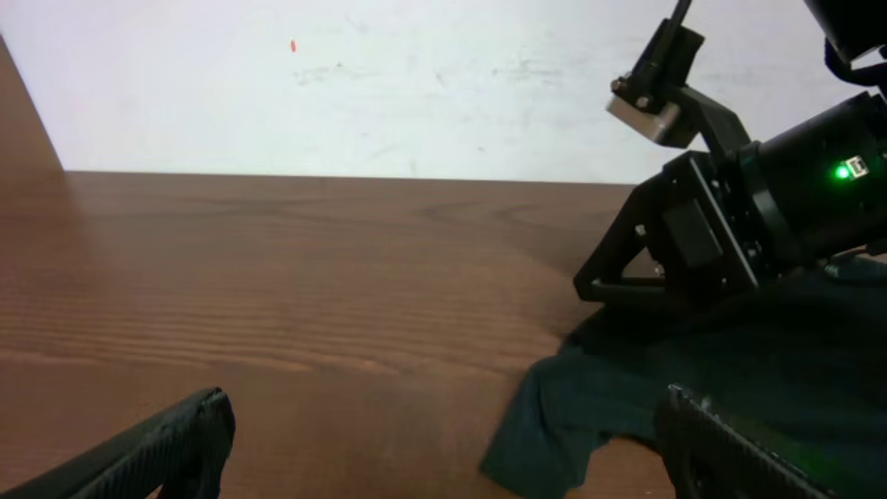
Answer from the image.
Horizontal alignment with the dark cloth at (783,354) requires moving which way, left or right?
Right!
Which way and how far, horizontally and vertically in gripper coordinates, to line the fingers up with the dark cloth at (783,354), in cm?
It's 25.3 cm to the right and 14.5 cm down in the gripper's frame.
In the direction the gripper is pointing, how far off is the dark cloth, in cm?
Around 19.6 cm to go.
